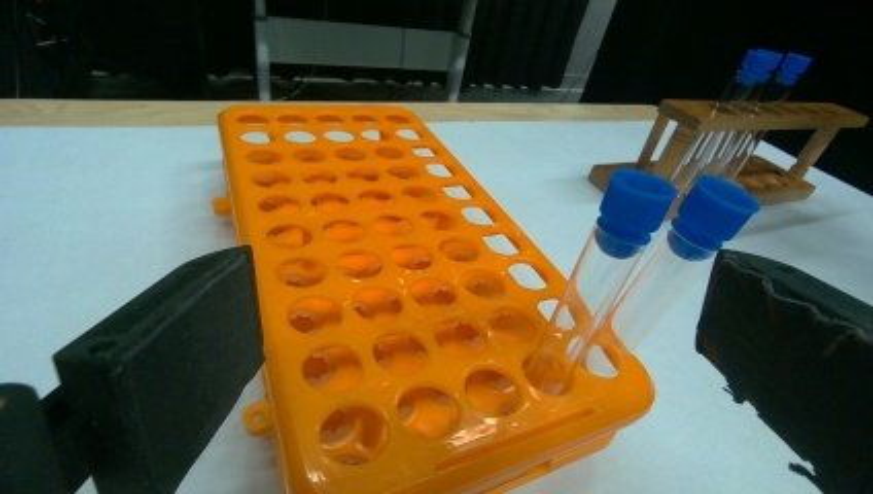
When the orange perforated plastic rack at (408, 280) is moved over to the wooden rack at (777, 184), does it end up farther from the camera or closer to it?
[A] closer
[B] farther
Answer: [B]
For the wooden rack at (777, 184), the stationary target, which direction must the orange perforated plastic rack at (408, 280) be moved horizontally in the image?
[A] right
[B] left
Answer: [A]
How far should the blue cap at (641, 194) move left/right, up/down and forward/back, in the camera's frame, to reach where the orange perforated plastic rack at (408, 280) is?
[A] left by 0.059 meters / up by 0.025 meters / forward by 0.068 meters
[B] right by 0.059 meters / up by 0.025 meters / forward by 0.068 meters
[C] right by 0.059 meters / down by 0.025 meters / forward by 0.068 meters
[D] left by 0.059 meters / down by 0.025 meters / forward by 0.068 meters
Answer: [D]
For reaching the orange perforated plastic rack at (408, 280), does the wooden rack at (777, 184) go up or down in the picture?
[A] up
[B] down
Answer: [B]
